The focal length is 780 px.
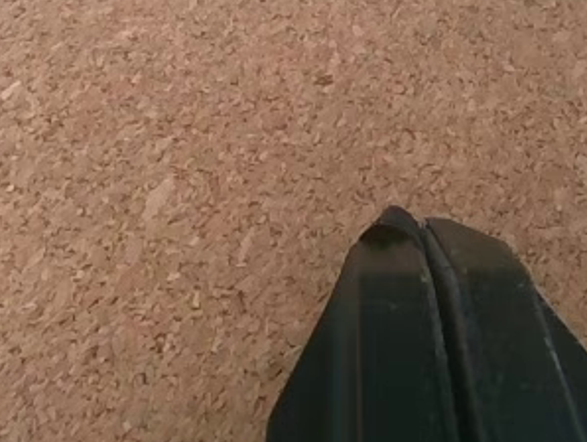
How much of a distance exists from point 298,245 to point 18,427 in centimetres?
4.3

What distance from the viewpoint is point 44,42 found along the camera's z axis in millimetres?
147

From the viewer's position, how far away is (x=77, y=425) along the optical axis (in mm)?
100

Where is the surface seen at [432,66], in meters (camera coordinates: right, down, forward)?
(0.024, -0.027, 0.131)

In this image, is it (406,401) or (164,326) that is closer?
(406,401)

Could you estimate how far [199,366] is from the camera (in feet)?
0.335

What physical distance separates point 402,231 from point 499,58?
0.050 meters

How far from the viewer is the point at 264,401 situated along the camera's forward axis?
0.098 meters

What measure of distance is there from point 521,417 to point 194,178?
7.2 centimetres

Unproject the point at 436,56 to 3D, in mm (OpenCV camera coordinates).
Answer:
(25, -29, 132)

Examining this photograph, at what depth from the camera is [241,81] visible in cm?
13.4

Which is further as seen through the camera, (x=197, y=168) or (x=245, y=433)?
(x=197, y=168)

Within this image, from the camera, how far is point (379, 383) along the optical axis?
0.217 ft

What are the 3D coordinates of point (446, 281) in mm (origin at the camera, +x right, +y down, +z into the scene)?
(16, 6, 80)

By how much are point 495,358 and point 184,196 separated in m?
0.064

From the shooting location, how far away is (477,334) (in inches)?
2.78

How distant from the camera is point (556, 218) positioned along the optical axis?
0.109 metres

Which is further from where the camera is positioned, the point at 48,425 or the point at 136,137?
the point at 136,137

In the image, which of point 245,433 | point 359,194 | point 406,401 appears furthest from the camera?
point 359,194

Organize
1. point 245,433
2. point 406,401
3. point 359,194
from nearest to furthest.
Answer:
point 406,401
point 245,433
point 359,194

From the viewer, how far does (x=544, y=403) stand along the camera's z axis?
6.4cm

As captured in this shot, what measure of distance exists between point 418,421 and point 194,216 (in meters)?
0.062

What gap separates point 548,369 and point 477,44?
0.080 meters
